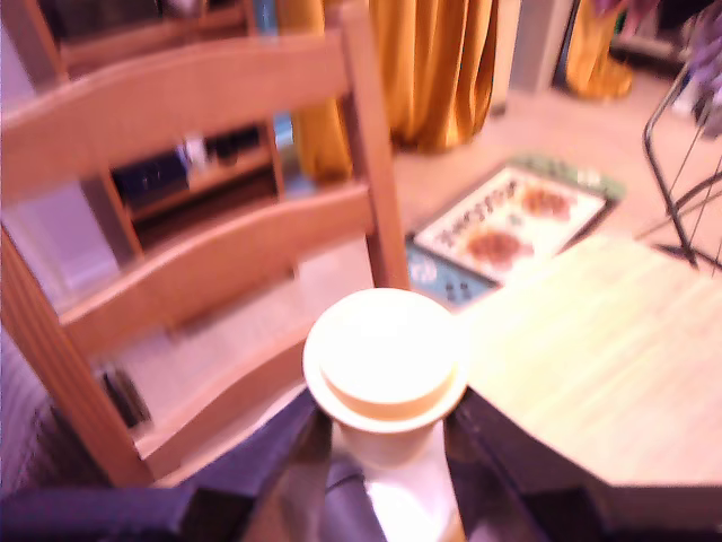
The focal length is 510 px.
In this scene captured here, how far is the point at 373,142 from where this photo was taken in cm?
44.4

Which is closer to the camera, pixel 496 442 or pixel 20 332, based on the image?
pixel 496 442

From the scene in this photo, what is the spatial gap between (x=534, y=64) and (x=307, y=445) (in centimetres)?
241.4

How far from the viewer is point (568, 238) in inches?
60.31

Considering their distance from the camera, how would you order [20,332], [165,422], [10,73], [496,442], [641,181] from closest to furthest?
[496,442], [20,332], [165,422], [10,73], [641,181]

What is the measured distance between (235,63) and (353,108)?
107 millimetres

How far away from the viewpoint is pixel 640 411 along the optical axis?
0.284 metres

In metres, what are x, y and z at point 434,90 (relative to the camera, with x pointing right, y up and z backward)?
(0.247, 0.647, -1.786)

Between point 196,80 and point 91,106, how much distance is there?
6.8 cm

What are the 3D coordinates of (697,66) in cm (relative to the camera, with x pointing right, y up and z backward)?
(38.5, 24.2, -58.9)

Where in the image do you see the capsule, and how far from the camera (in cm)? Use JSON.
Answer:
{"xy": [386, 364], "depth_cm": 9.5}

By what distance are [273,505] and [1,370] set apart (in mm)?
580

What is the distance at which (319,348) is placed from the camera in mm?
100

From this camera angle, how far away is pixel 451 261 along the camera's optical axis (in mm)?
1488

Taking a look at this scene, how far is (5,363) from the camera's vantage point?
526mm

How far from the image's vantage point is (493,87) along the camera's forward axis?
2.035 meters

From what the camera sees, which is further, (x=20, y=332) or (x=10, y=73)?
(x=10, y=73)

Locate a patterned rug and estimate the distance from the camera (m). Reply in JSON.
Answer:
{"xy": [508, 225], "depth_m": 1.598}

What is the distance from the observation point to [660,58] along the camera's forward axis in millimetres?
2252
